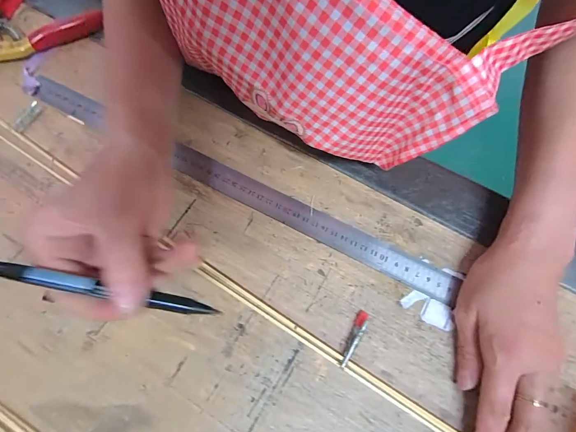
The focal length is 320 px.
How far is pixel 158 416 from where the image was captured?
24.3 cm

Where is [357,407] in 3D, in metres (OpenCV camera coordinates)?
(0.054, 0.150, 0.247)

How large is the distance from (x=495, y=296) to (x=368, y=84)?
0.184 meters

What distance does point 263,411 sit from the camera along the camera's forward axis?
24.6 centimetres

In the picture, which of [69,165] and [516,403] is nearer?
[516,403]

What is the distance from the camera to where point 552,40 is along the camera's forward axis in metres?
0.211

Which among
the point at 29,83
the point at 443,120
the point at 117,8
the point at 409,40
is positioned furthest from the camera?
the point at 29,83

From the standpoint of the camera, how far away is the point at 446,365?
0.848 ft

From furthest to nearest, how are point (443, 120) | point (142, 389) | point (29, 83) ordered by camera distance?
point (29, 83)
point (142, 389)
point (443, 120)

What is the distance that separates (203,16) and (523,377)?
32.6cm

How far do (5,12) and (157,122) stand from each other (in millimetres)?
336

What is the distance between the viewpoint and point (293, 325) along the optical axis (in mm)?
262

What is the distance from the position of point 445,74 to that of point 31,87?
1.368ft

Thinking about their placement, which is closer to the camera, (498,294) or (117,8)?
(498,294)

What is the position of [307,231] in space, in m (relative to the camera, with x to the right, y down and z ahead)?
(0.019, 0.015, 0.300)

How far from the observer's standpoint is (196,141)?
1.095ft

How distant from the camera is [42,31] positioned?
0.372 meters

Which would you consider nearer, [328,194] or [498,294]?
[498,294]

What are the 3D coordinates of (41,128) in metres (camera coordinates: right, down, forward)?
(-0.261, -0.093, 0.336)

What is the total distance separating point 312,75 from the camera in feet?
0.665

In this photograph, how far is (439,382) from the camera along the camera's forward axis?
253 millimetres

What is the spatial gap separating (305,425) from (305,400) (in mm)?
17

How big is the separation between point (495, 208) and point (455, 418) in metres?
0.185
